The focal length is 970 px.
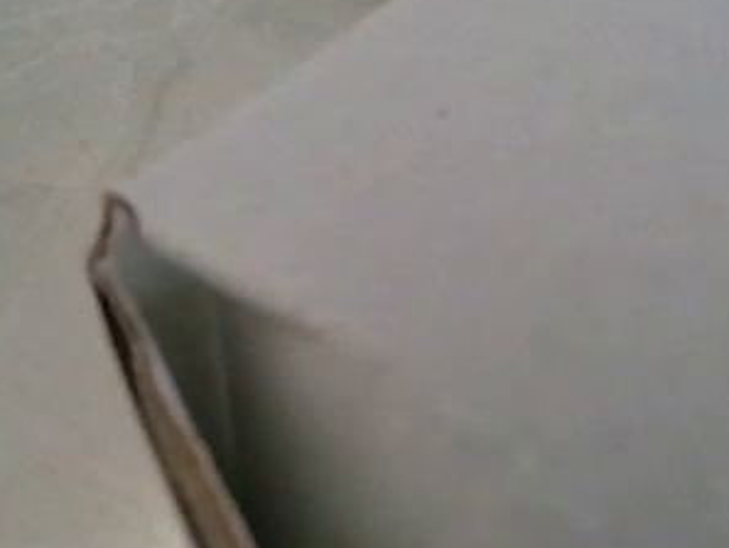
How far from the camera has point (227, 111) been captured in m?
0.258

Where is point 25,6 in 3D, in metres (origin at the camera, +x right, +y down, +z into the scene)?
(-0.081, -0.064, 0.238)

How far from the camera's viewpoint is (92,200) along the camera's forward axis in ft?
0.776

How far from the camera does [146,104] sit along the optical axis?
0.248 m

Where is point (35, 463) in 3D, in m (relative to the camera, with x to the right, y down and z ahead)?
(-0.076, 0.043, 0.217)

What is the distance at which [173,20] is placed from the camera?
0.256 metres

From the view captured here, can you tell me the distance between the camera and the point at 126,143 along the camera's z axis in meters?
0.243

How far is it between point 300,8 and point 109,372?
0.377 ft

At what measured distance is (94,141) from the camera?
0.240m

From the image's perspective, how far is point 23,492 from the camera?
0.705 feet

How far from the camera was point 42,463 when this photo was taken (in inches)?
8.59

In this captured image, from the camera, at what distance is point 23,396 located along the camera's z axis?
21.9 centimetres

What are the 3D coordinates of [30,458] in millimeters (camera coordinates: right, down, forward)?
(-77, 42, 217)

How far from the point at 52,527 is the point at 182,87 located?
11.5 centimetres
